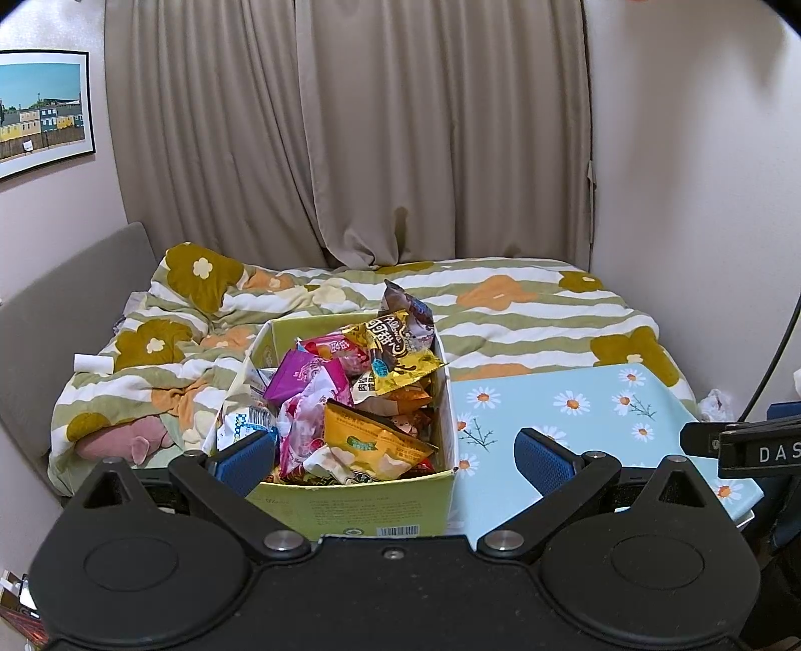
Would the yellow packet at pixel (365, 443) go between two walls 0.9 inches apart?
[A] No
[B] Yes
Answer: [A]
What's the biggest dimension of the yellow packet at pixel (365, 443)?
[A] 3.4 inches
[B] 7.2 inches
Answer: [A]
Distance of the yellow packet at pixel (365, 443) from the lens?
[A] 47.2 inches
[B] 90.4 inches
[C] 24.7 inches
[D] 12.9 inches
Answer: [D]
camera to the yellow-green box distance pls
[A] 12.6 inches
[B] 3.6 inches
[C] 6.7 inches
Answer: [A]
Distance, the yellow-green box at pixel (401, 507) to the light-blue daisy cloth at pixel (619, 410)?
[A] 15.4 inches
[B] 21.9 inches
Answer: [A]
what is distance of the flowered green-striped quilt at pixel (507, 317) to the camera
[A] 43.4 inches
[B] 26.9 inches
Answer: [A]
